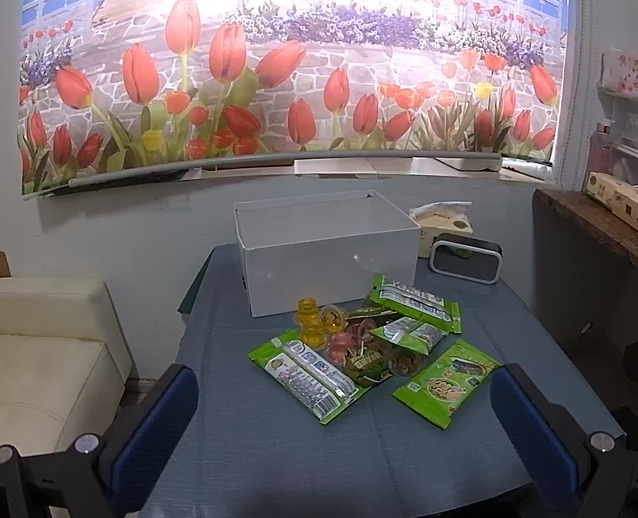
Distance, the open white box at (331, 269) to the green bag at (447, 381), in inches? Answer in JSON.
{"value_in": 9.4}

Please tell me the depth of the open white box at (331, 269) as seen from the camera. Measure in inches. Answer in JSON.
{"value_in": 21.3}

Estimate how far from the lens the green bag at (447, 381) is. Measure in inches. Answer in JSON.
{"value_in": 15.8}

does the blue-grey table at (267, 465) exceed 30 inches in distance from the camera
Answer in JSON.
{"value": false}

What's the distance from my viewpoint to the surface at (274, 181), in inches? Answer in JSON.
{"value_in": 31.5}

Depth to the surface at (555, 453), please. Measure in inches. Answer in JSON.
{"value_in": 2.4}

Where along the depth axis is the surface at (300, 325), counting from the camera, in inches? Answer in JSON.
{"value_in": 20.6}

